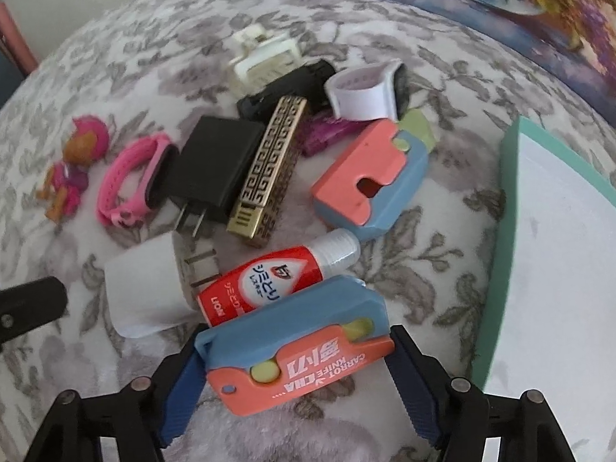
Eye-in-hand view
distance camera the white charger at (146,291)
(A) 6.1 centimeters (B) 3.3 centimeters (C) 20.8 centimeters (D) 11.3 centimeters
(D)

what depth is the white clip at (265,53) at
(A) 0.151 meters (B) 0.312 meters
(A)

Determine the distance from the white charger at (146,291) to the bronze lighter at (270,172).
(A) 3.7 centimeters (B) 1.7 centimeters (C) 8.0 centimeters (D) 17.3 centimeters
(C)

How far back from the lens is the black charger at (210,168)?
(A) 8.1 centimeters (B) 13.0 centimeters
(B)

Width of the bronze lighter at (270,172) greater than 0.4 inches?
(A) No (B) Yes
(B)

